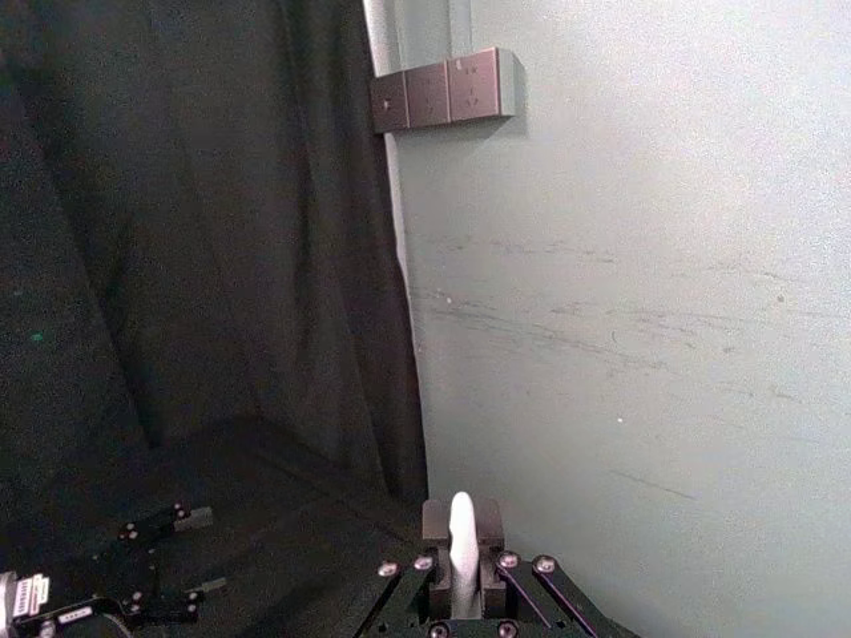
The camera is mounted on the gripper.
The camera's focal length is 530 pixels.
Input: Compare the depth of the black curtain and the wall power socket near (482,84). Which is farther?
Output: The black curtain.
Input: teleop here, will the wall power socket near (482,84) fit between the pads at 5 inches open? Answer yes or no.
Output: Yes.
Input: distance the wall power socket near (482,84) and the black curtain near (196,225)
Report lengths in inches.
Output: 19.7 inches.
